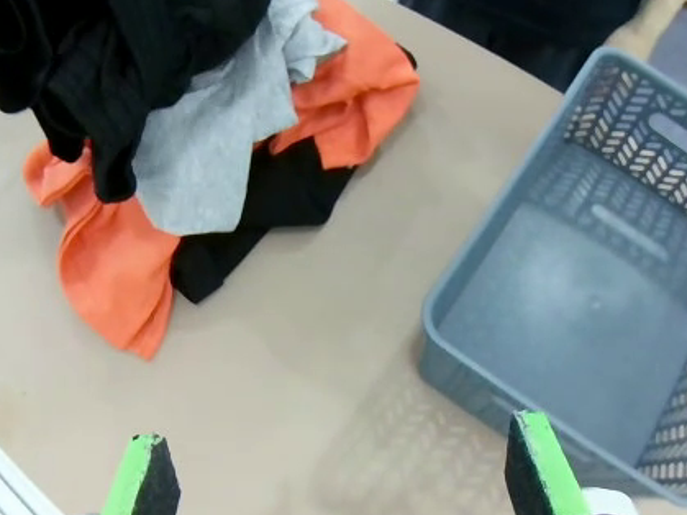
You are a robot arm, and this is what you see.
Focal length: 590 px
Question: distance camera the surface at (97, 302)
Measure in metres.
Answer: 0.457 metres

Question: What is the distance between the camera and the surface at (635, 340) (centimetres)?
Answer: 46.8 centimetres

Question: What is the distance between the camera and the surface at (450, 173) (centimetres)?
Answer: 53.5 centimetres

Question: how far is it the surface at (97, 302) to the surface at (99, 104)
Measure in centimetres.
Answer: 20.9 centimetres

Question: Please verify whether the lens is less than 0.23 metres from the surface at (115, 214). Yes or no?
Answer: No

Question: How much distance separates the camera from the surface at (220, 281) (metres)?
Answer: 0.483 metres

